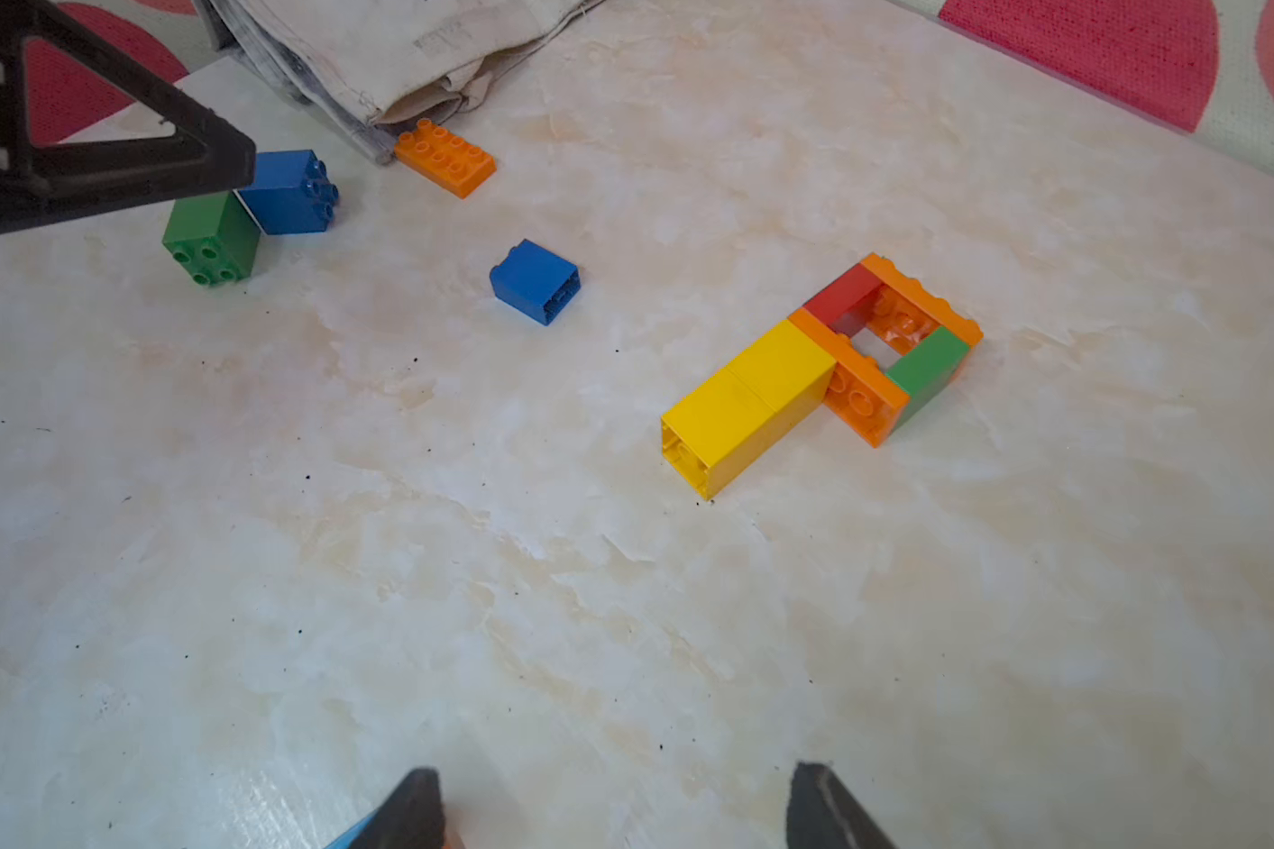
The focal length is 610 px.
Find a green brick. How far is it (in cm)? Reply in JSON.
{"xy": [211, 236], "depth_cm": 33.9}
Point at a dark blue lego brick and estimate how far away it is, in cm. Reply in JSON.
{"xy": [536, 281], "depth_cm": 32.8}
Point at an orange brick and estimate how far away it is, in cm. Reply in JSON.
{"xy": [457, 165], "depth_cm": 38.0}
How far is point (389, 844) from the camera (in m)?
0.079
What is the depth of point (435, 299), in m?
0.348
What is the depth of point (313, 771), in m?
0.240
